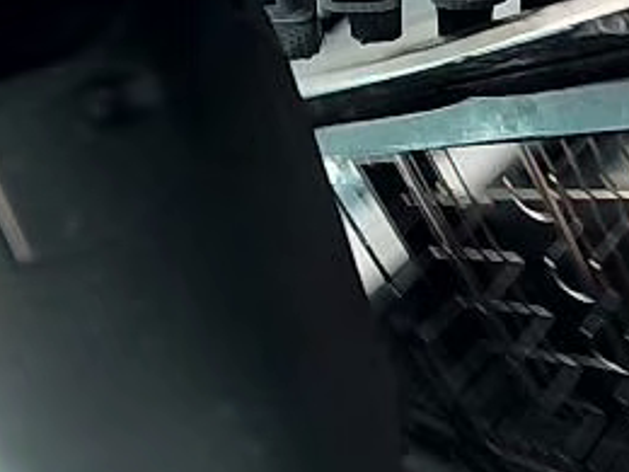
What distance separates the point at (231, 95) from the point at (35, 95)? [centimeters]
=> 1.4cm
What's the straight distance from the point at (136, 436) over to the point at (66, 436)? [centimeters]
=> 0.5cm
Estimate the real-world distance between the point at (272, 182) and the point at (284, 112). [centimeters]
=> 0.7cm
What's the distance from my viewpoint to the point at (284, 112)? [centimeters]
=> 6.5cm
